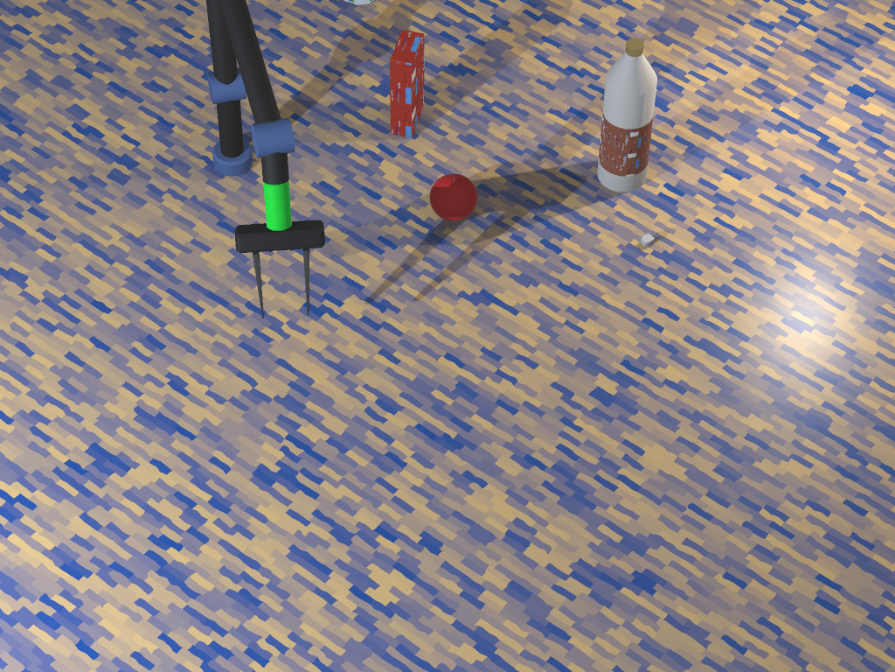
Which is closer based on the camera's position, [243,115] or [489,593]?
[489,593]

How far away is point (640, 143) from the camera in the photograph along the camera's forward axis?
4.016m

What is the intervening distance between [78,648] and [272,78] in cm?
126.7

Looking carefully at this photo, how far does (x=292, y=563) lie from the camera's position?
11.714 feet

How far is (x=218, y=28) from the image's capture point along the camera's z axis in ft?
12.757

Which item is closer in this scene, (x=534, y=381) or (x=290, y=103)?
(x=534, y=381)

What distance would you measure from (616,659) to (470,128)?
3.775ft

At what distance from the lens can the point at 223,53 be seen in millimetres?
3922

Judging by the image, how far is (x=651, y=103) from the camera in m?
3.962

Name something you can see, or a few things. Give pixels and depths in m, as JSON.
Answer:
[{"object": "bottle", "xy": [627, 120], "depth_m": 3.968}]

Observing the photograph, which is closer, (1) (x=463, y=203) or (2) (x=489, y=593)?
(2) (x=489, y=593)

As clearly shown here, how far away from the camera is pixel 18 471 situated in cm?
368.0

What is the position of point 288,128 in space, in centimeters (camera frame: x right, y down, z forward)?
(-24.5, -32.1, 357.8)

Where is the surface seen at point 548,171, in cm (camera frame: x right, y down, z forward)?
(18.0, -29.4, 413.3)

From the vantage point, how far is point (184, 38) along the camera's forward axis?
14.261 feet

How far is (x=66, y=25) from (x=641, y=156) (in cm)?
113.6

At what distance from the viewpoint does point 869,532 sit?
3.624 meters

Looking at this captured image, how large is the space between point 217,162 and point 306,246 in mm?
505
